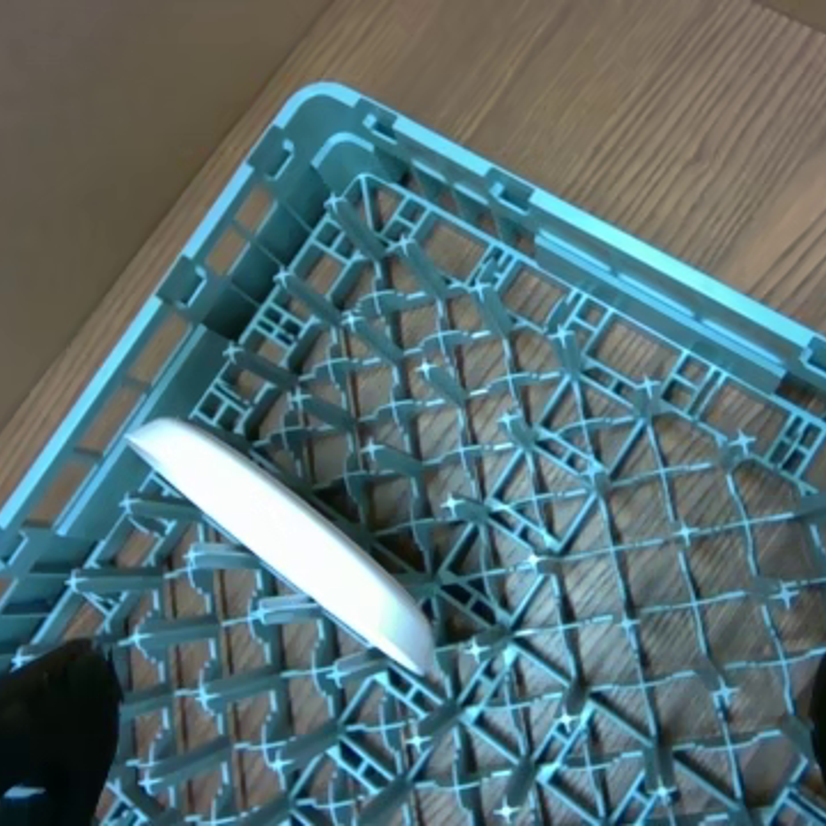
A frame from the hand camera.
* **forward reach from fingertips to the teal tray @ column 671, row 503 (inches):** 12
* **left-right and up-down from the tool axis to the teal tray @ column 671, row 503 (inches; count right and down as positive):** [5, 6]
